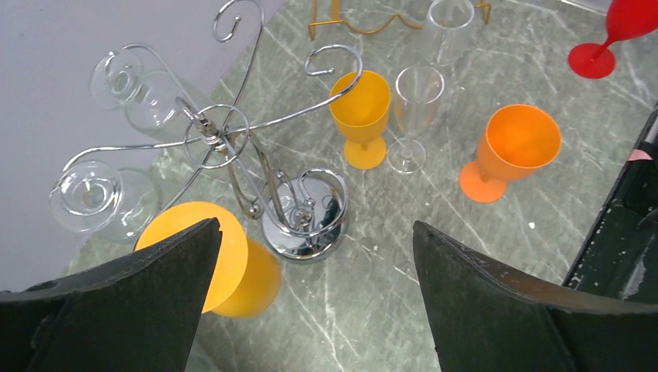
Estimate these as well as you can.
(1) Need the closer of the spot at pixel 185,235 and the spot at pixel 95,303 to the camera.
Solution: The spot at pixel 95,303 is the nearer one.
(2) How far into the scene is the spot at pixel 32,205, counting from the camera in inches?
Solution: Maybe 20.3 in.
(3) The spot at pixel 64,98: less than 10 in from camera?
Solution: nope
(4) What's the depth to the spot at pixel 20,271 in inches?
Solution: Roughly 21.8 in.
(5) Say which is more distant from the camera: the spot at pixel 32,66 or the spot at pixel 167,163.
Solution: That would be the spot at pixel 167,163.
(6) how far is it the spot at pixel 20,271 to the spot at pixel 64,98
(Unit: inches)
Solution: My estimate is 12.2 in.
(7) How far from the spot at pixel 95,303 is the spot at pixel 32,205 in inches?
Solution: Around 23.8 in.
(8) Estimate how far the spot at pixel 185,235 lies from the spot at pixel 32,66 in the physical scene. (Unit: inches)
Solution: That's roughly 19.0 in.
